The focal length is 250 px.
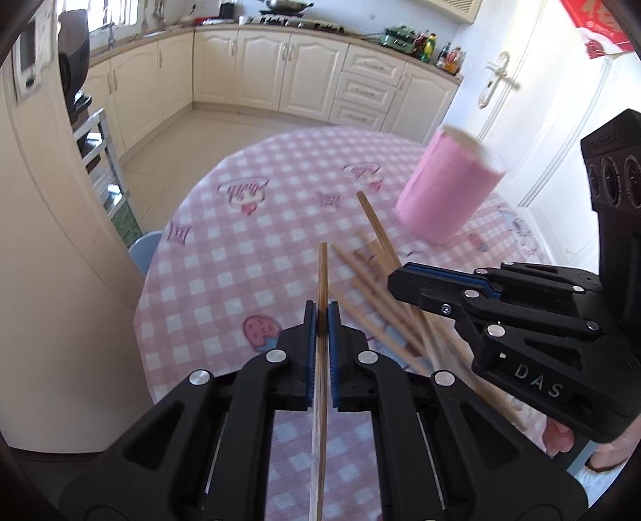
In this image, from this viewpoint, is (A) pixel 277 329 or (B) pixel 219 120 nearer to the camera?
(A) pixel 277 329

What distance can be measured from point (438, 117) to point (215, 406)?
1.96 meters

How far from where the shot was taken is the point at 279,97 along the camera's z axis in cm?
161.3

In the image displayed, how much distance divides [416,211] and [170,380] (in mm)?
260

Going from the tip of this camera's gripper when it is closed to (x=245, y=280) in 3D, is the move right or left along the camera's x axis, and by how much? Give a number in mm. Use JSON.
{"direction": "left", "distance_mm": 58}

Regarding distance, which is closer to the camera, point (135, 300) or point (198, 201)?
point (198, 201)

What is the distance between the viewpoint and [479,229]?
29.3 cm

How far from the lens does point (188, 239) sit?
0.19m

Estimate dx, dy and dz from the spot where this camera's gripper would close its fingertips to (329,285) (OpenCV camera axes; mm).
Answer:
(6, -4, 66)

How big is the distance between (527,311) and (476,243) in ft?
0.77

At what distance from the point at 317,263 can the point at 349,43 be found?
1689mm

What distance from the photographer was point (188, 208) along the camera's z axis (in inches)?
8.31

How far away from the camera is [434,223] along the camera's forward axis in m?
0.23

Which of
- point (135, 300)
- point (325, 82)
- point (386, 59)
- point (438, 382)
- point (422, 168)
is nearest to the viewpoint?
point (438, 382)

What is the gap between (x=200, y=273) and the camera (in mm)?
176

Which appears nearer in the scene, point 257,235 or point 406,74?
point 257,235

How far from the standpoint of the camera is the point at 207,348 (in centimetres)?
14.5

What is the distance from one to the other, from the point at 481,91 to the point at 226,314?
0.96 metres

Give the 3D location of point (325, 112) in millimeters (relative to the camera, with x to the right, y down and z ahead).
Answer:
(19, -1014, 1668)

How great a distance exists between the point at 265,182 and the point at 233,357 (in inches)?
6.98

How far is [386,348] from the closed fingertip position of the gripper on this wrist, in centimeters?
7.7

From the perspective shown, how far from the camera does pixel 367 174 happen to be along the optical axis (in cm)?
30.0

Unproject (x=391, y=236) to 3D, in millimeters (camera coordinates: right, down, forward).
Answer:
(70, -11, 244)

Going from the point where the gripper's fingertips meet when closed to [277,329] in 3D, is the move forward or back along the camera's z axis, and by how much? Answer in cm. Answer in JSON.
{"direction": "forward", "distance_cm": 3.5}

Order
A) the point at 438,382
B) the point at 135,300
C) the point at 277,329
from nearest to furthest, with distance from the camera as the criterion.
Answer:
the point at 438,382, the point at 277,329, the point at 135,300

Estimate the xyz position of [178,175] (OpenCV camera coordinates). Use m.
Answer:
(-0.816, -0.403, 1.188)

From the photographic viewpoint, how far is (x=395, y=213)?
26.7cm
